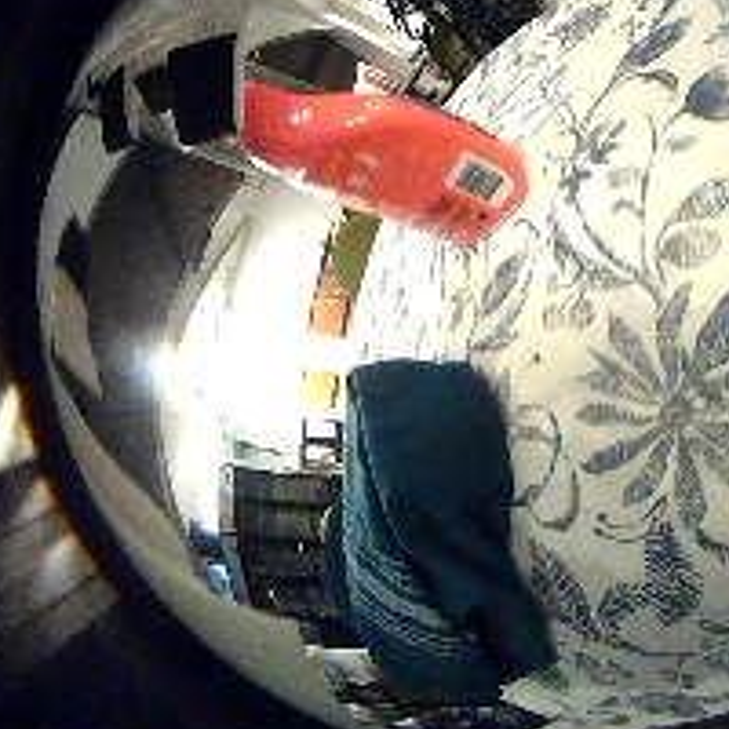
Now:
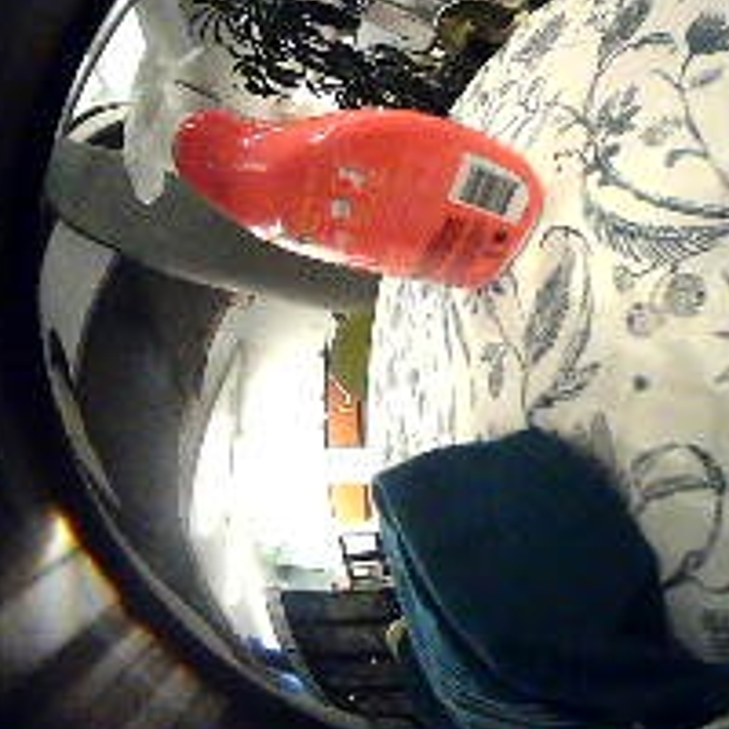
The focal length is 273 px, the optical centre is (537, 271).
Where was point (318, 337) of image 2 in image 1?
[323, 225]
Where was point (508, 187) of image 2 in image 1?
[494, 181]
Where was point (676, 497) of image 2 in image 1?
[533, 442]
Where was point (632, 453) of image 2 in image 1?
[518, 402]
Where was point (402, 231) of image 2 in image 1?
[404, 199]
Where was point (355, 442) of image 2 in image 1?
[337, 333]
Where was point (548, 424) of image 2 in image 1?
[477, 364]
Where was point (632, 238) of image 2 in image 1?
[567, 256]
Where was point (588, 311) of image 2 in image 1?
[524, 296]
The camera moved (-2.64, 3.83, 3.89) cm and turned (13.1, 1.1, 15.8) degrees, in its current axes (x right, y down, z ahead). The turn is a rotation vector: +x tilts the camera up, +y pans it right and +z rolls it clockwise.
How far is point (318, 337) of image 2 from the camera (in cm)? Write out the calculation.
Match in image 1: (323, 225)
Lens distortion: too large to triangulate
Estimated depth ≈ 381.4 cm
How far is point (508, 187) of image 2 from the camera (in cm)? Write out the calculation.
Match in image 1: (494, 181)
Lens distortion: small
Corrected for the turn = (494, 181) rotated by (-13.1, -1.1, -15.8) degrees = (477, 260)
Parallax in y = 260 - 187 = 73 px
Pixels from centre = 260 - 271 = -11 px
Depth = (focal length × move down - pixels from centre × move ahead) / parallax = (273 × 3.83 - (-11) × 3.89) / 73 = (1045.59 - (-42.79)) / 73 = 1088.38 / 73 = 14.9 cm
